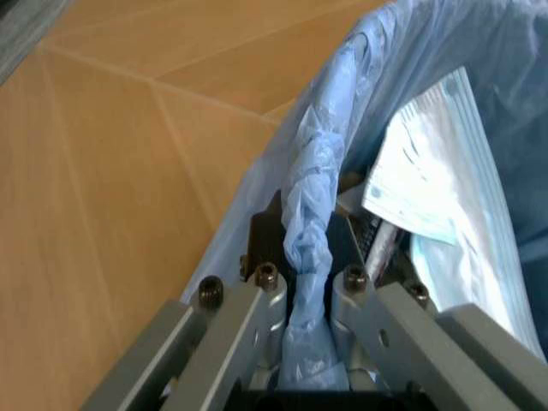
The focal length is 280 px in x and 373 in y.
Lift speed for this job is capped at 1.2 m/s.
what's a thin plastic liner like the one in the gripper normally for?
holding trash

From the camera's viewpoint, is the white-blue packet at pixel <427, 183> closer in than the spot at <80, 160>?
Yep.

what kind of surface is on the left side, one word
floor

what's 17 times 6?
17 times 6 is 102.

Tell me how far it is between the point at pixel <315, 183> and the white-blue packet at pixel <427, 183>. Measure in millimeters. Roughly is fine.
~115 millimeters.

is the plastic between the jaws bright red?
no, it's pale blue

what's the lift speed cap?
The lift speed is capped at 1.2 m/s.

